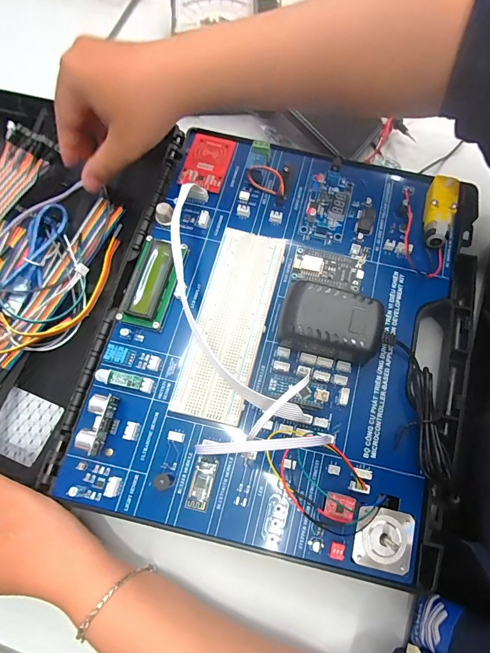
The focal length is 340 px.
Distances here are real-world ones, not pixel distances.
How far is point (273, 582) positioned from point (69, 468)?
0.605ft

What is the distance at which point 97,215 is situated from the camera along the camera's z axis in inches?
14.35

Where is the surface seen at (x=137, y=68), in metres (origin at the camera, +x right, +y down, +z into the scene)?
(-0.069, -0.173, 0.270)

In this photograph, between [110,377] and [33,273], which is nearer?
[110,377]

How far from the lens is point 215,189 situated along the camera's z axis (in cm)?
34.6

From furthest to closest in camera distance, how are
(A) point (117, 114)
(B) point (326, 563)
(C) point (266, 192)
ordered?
(C) point (266, 192) → (A) point (117, 114) → (B) point (326, 563)

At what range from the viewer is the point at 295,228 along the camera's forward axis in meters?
0.326

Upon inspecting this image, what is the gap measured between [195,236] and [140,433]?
17.9cm

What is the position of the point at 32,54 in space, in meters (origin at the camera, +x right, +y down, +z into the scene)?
(-0.289, -0.374, 0.574)

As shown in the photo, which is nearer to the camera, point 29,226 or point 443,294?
point 443,294

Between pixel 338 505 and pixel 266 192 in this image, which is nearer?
pixel 338 505

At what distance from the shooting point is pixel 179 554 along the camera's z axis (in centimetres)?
27.1

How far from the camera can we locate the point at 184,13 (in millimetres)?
440

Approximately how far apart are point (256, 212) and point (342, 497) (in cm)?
25.8

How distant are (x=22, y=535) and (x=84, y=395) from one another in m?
0.100

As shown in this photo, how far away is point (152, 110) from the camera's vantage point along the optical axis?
282mm

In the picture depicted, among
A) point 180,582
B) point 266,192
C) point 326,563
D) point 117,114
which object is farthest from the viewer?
point 266,192

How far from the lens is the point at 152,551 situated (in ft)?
0.895

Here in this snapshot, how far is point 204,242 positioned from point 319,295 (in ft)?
0.411

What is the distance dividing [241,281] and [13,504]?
227 millimetres

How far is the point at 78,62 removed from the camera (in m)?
0.277

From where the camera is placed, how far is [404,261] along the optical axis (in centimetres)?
30.4

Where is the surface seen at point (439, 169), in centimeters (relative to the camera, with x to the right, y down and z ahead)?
(20.9, -16.3, 36.6)
